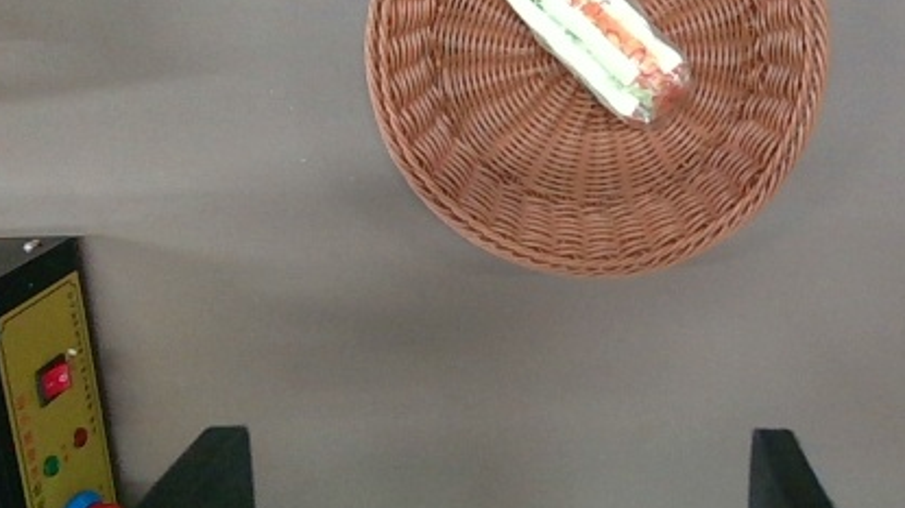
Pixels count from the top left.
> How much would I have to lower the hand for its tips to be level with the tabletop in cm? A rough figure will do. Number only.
45
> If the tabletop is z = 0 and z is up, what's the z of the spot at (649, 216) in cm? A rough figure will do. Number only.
3
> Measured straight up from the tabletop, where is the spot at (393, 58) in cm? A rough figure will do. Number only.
5
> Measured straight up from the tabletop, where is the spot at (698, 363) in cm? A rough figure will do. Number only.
0
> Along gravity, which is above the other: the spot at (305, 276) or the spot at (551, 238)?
spot at (551, 238)
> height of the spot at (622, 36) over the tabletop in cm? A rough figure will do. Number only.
11
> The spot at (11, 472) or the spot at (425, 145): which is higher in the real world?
spot at (11, 472)
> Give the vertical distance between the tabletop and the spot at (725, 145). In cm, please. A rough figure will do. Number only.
2
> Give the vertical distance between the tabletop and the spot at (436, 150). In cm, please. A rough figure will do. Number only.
4
